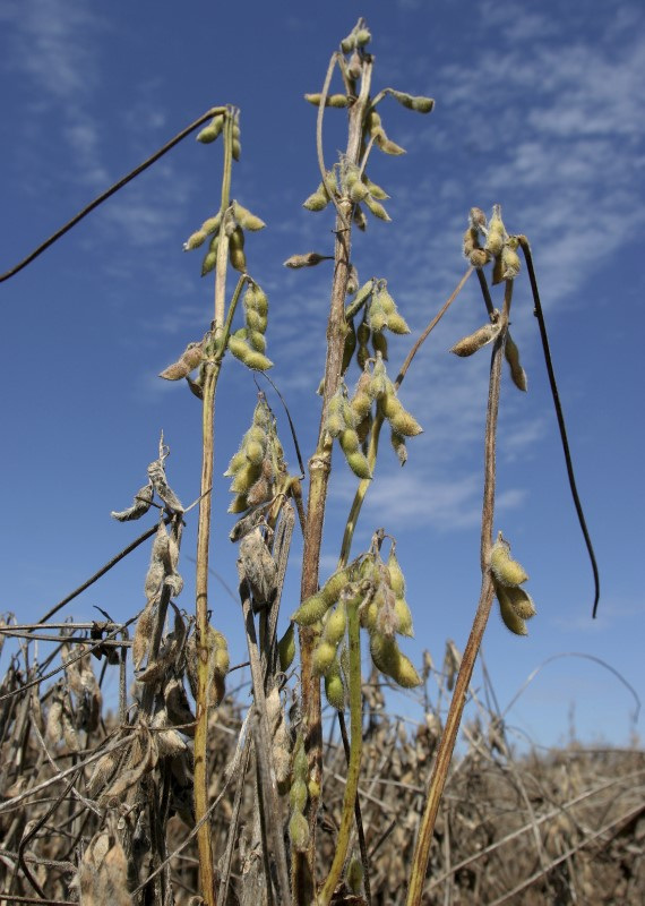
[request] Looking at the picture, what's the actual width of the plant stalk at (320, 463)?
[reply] around 0.4 inches
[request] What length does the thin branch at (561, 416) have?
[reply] around 10.5 inches
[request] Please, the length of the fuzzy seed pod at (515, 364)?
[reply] around 1.6 inches
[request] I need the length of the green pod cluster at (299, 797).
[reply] around 2.8 inches
